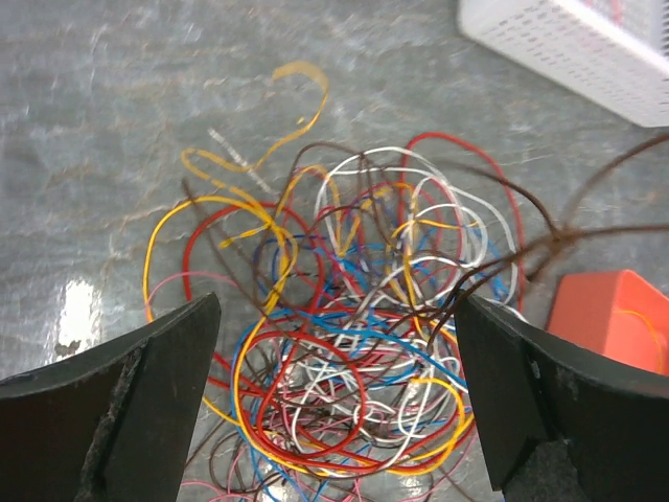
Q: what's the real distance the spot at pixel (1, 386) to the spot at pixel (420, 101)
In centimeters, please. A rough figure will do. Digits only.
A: 34
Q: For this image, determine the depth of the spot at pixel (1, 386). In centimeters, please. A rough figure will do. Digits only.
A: 7
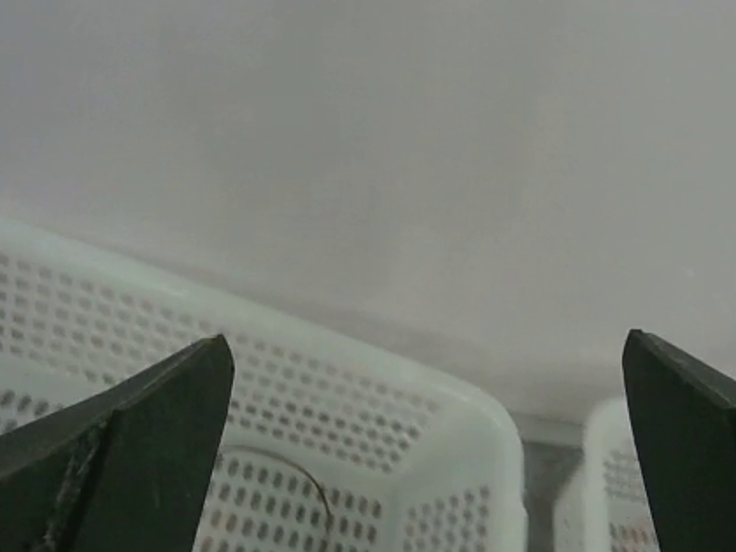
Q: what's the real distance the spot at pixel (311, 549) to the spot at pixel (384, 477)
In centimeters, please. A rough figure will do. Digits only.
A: 6
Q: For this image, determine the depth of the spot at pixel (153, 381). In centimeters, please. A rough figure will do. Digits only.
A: 12
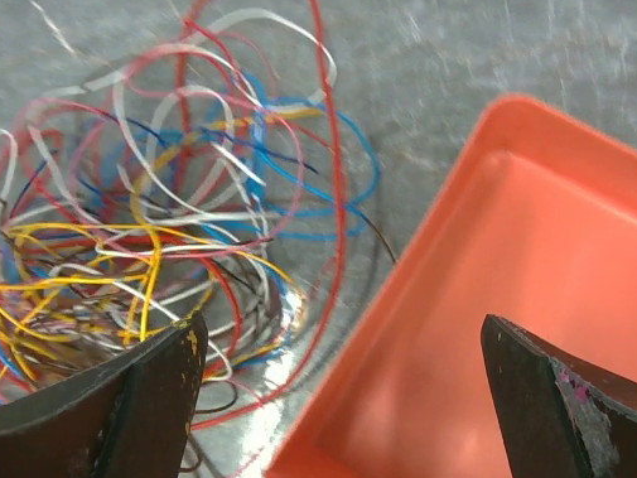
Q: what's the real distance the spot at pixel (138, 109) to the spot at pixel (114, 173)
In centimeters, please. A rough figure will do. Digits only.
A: 5
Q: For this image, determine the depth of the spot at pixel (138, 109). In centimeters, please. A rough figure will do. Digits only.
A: 33
